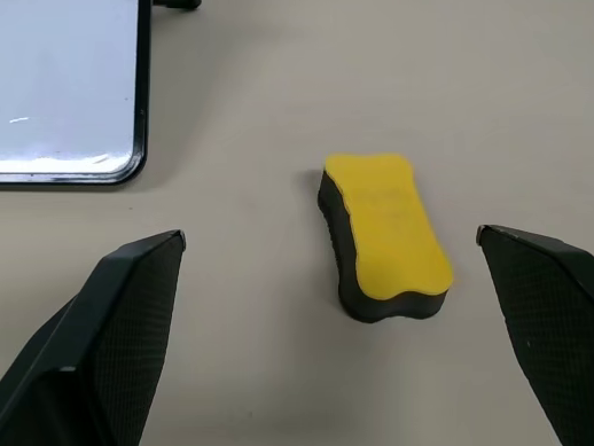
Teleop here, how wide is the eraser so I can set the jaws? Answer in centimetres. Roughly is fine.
4

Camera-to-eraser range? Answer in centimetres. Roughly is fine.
16

